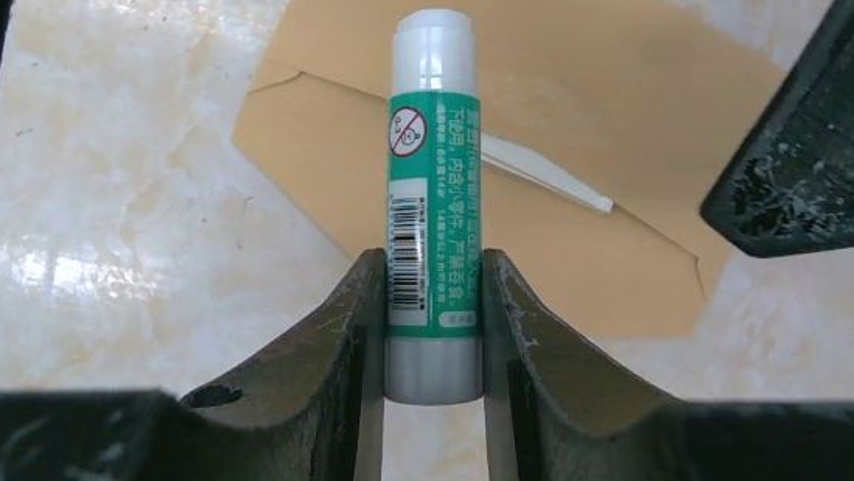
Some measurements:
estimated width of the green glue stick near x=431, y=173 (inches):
0.7
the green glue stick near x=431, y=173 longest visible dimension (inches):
3.0
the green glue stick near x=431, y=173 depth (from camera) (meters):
0.129
